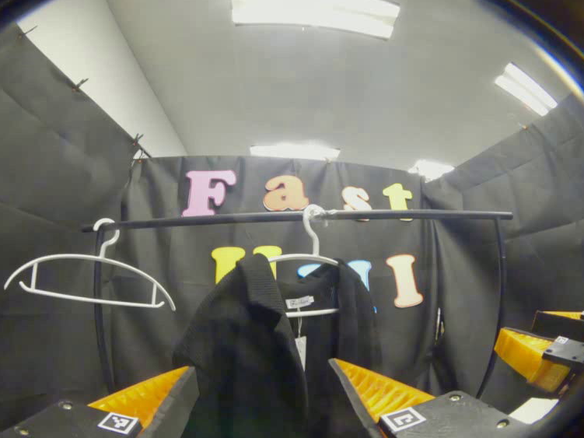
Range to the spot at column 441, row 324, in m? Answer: approx. 1.078 m
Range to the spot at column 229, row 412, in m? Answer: approx. 0.207 m
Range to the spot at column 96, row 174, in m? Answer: approx. 0.961 m
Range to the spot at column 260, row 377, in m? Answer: approx. 0.237 m
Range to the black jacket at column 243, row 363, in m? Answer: approx. 0.242 m
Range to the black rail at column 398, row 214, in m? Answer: approx. 0.451 m
